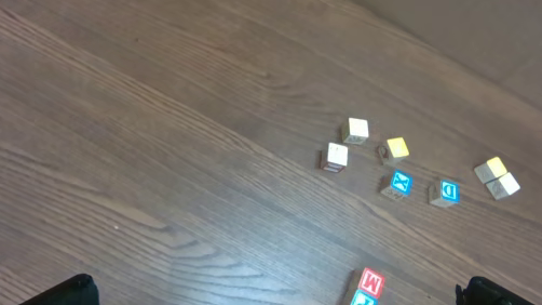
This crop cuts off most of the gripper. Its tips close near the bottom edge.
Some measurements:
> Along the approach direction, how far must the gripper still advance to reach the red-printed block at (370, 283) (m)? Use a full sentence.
Along where the gripper points, the separation between its tips and the red-printed block at (370, 283) is 0.27m.
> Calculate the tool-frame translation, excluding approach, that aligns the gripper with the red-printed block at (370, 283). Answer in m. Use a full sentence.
To center the red-printed block at (370, 283) on the tool axis, the gripper moves 0.12m to the right and 0.25m down.
